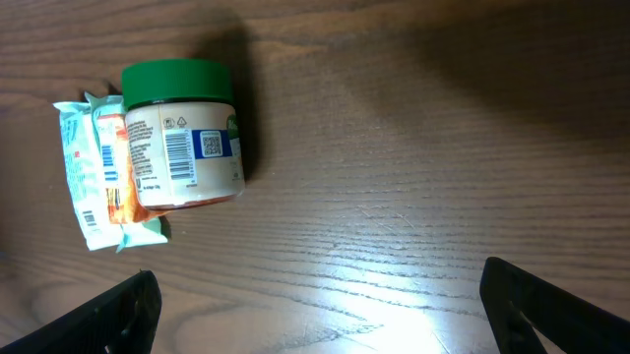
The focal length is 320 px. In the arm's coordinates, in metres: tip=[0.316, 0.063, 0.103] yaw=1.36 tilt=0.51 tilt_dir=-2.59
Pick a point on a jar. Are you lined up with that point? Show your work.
Jar: pixel (180, 119)
Where the gripper would land: (379, 219)
Offset right in the image ~ -0.102 m
Offset up in the image ~ 0.060 m
Image right, in the arm's axes = (cos(yaw), sin(yaw)) = (cos(1.36), sin(1.36)) = (0.209, 0.978)
Image up, in the arm's axes = (-sin(yaw), cos(yaw)) = (-0.978, 0.209)
Move = offset right * image right + offset up * image up = -0.102 * (0.209, 0.978) + 0.060 * (-0.978, 0.209) = (-0.080, -0.087) m
Target = tip + move = (0.316, 0.063) + (-0.080, -0.087) = (0.236, -0.024) m
Length of the move = sqrt((-0.080)**2 + (-0.087)**2) = 0.118 m
Lined up (within 0.02 m)? 0.118 >= 0.02, so no
